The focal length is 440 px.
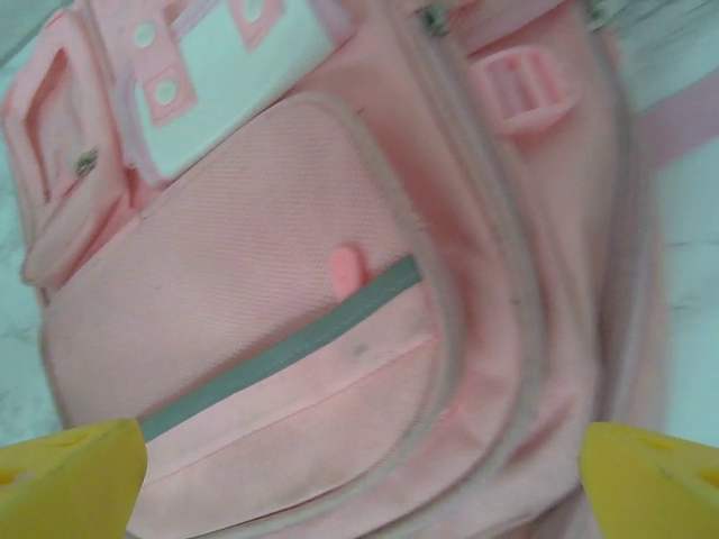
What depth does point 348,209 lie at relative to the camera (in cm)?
16.3

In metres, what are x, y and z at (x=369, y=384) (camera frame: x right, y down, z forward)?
(0.003, 0.039, 0.155)

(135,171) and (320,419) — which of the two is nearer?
(320,419)

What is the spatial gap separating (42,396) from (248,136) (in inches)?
18.11

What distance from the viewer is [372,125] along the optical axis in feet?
0.57

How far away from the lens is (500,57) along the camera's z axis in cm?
16.1

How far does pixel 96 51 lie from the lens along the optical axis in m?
0.24

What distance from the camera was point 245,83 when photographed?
0.19 meters

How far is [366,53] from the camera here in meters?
0.18

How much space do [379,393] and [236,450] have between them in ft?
0.22

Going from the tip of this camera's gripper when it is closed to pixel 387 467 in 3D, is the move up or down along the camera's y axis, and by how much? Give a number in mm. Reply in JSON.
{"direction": "down", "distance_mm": 31}

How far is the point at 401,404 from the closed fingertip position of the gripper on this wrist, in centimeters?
5.8

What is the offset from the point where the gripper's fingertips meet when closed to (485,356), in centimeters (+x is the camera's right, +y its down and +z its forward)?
(4.3, -0.7, 5.9)

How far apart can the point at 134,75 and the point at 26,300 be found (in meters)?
0.41

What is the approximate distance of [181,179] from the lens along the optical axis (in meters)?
0.20

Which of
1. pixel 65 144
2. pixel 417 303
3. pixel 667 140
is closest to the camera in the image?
pixel 417 303

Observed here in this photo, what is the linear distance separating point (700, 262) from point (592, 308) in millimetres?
77

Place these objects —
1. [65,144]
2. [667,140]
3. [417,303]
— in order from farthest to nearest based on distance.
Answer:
[65,144] > [667,140] > [417,303]

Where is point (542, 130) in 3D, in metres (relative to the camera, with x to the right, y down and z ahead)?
(0.067, -0.052, 0.162)

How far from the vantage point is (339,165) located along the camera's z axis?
16.6cm

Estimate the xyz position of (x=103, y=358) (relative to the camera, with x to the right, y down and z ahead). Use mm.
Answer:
(-127, 43, 219)

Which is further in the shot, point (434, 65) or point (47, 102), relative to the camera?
point (47, 102)

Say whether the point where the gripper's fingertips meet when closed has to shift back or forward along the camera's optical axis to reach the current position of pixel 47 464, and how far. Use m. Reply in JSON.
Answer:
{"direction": "back", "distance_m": 0.022}

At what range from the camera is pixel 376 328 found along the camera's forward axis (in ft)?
0.50

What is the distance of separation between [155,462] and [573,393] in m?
0.18

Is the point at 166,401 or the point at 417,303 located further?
the point at 166,401

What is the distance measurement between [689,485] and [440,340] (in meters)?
0.09
